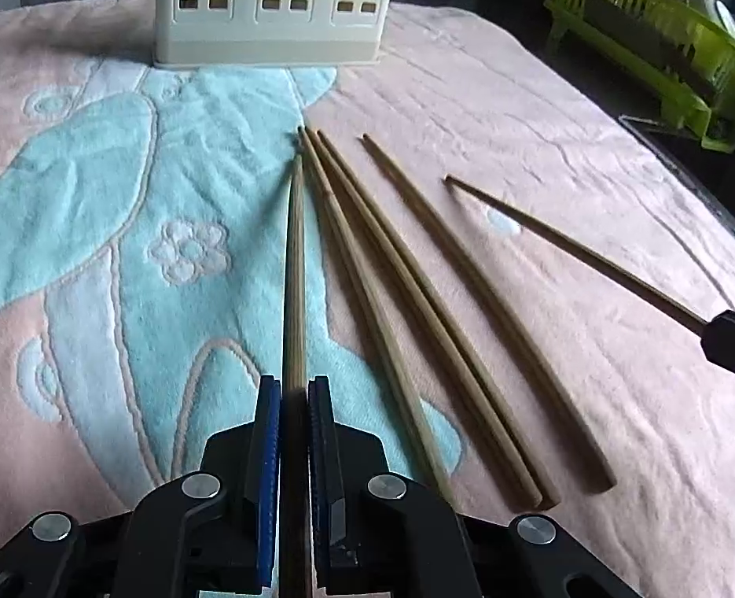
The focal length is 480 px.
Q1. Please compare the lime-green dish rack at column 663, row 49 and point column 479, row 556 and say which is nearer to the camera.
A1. point column 479, row 556

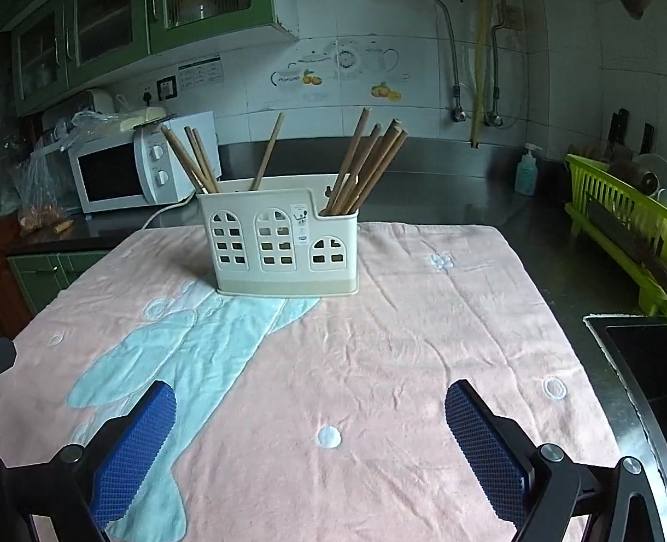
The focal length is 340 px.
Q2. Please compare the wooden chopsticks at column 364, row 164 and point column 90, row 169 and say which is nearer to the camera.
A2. wooden chopsticks at column 364, row 164

